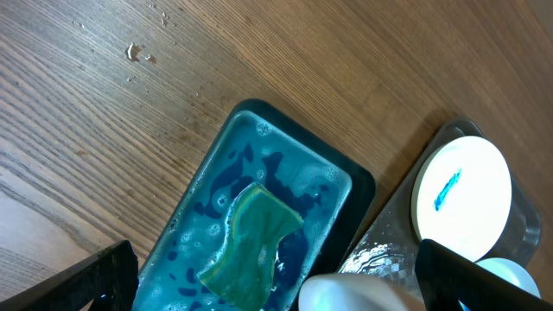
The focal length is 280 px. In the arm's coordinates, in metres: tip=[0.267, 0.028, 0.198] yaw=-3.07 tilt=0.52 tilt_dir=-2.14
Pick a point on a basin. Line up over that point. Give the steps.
Basin: pixel (207, 187)
Spot straight below the gripper: (211, 178)
Error right in the image ≈ -0.004 m
Error up in the image ≈ -0.008 m
Image right, in the arm's axes = (cos(yaw), sin(yaw)) = (cos(-3.07), sin(-3.07)) = (-0.997, -0.072)
Image up, in the arm's axes = (-sin(yaw), cos(yaw)) = (0.072, -0.997)
Move = error right · image right + error up · image up = -0.004 · (-0.997, -0.072) + (-0.008) · (0.072, -0.997) = (0.003, 0.008) m
New position = tip + move = (0.267, 0.028) + (0.003, 0.008) = (0.270, 0.036) m
Distance to move = √(0.003² + 0.008²) = 0.009 m
Already lined up (within 0.02 m)? 0.009 < 0.02, so yes
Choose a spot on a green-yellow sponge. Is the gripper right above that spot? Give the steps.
Green-yellow sponge: pixel (251, 246)
Spot straight below the gripper: (211, 178)
Error right in the image ≈ 0.036 m
Error up in the image ≈ -0.067 m
Image right, in the arm's axes = (cos(yaw), sin(yaw)) = (cos(-3.07), sin(-3.07)) = (-0.997, -0.072)
Image up, in the arm's axes = (-sin(yaw), cos(yaw)) = (0.072, -0.997)
Move = error right · image right + error up · image up = 0.036 · (-0.997, -0.072) + (-0.067) · (0.072, -0.997) = (-0.041, 0.064) m
New position = tip + move = (0.267, 0.028) + (-0.041, 0.064) = (0.226, 0.092) m
Distance to move = √((-0.041)² + 0.064²) = 0.076 m
Lined up (within 0.02 m)? 0.076 ≥ 0.02, so no
